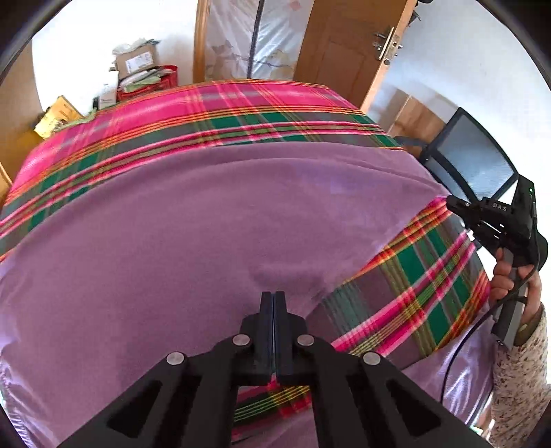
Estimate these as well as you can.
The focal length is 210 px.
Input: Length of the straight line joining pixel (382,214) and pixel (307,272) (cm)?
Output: It's about 12.5 cm.
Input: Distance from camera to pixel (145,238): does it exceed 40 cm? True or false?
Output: False.
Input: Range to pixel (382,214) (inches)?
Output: That's 8.5 in.
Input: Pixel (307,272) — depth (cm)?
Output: Estimated at 16.2 cm.
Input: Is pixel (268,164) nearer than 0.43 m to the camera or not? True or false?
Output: True.
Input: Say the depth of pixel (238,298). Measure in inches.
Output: It's about 5.6 in away.
